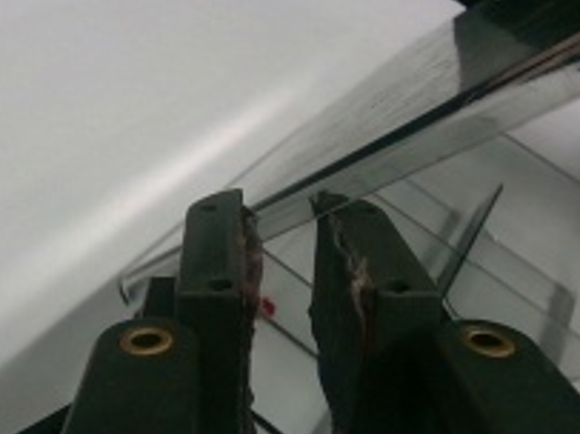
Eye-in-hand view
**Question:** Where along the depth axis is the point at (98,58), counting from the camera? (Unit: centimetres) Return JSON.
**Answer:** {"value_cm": 27.2}

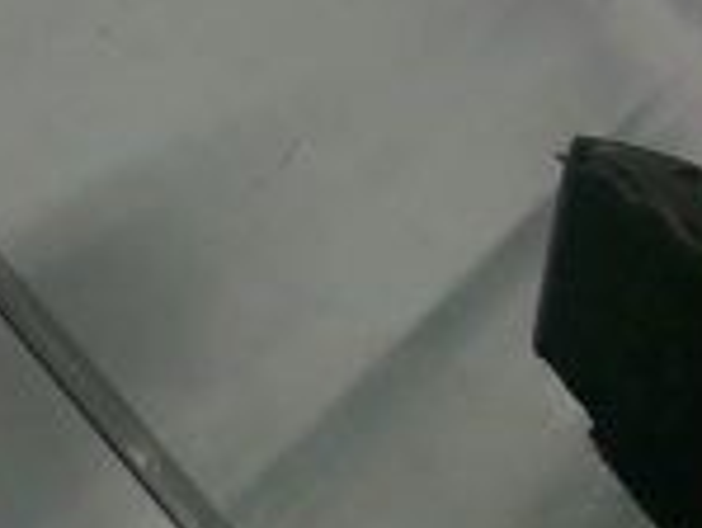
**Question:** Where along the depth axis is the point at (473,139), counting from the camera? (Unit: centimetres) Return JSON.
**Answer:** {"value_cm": 18.5}

